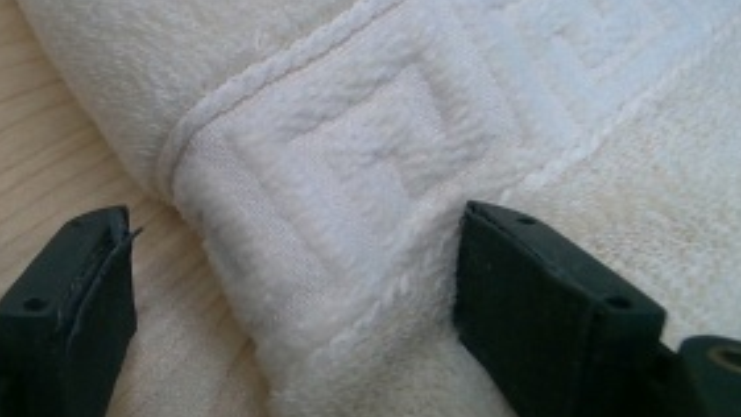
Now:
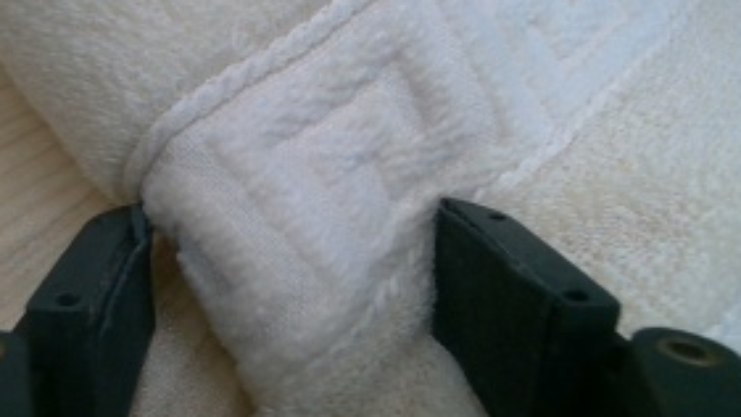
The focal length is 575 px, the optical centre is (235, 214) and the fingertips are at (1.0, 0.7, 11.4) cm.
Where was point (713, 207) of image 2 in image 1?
out of view
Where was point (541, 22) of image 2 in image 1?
[569, 32]
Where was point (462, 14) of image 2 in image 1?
[480, 23]
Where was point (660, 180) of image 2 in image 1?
[696, 187]
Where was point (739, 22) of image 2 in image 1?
out of view
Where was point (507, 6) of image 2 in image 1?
[530, 17]
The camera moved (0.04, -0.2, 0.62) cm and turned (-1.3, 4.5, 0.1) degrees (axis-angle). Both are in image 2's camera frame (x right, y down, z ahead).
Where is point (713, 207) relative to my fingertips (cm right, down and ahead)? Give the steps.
Same point in image 1: out of view, so can't triangulate
Depth: about 11.3 cm
Right of the camera = (x - centre x) * depth / focal length = (713 - 235) * 11.3 / 575 = 9.4 cm
Down from the camera = (y - centre y) * depth / focal length = (207 - 214) * 11.3 / 575 = -0.1 cm
From the fingertips = (right, down, depth) - fingertips = (9.4, -0.1, 11.3) - (1.0, 0.7, 11.4) = (8.4, -0.8, -0.1) cm
Between the fingers? no
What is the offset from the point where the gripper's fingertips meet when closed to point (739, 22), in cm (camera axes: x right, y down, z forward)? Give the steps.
Same point in image 1: out of view, so can't triangulate
Depth: about 15.0 cm
Right of the camera: about 13.3 cm
Down from the camera: about -5.1 cm
From the fingertips = (right, down, depth) - fingertips = (13.3, -5.1, 15.0) - (1.0, 0.7, 11.4) = (12.3, -5.8, 3.6) cm
Between the fingers? no
